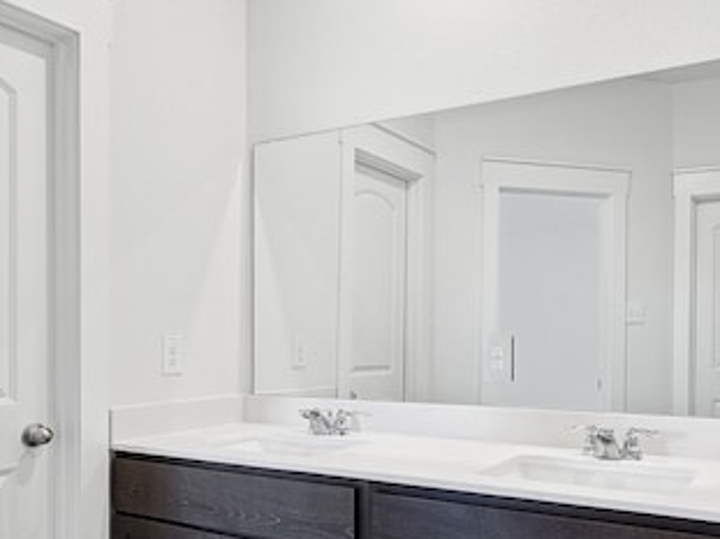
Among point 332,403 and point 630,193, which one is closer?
point 630,193

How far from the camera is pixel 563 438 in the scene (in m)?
1.96

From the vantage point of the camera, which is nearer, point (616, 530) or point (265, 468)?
point (616, 530)

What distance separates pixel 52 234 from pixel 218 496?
0.88 metres

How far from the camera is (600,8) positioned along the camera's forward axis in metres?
2.02

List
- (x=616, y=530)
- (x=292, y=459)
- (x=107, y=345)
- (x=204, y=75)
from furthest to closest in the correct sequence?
(x=204, y=75), (x=107, y=345), (x=292, y=459), (x=616, y=530)

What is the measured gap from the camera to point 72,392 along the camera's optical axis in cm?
210

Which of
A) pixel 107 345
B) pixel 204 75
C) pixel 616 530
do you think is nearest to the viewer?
pixel 616 530

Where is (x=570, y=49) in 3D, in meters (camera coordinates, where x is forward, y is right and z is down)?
(2.06, 0.59, -0.61)

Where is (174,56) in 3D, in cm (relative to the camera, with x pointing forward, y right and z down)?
(250, -58, -67)

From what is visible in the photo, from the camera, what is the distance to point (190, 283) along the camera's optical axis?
2482 millimetres

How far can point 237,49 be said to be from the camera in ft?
9.01

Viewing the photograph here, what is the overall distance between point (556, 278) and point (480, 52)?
2.36 feet

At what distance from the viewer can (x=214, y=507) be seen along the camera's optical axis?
1.92 meters

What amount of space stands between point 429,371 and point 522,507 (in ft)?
2.70

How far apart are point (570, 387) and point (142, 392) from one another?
1290mm

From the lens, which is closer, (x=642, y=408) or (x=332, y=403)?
(x=642, y=408)

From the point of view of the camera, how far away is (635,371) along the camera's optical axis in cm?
188

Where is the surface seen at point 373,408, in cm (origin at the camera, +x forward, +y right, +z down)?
(232, 5, 45)

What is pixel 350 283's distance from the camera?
242 centimetres

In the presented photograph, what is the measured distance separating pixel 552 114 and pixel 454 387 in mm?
835

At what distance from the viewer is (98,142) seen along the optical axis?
2213mm

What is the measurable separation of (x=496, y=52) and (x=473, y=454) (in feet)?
3.84
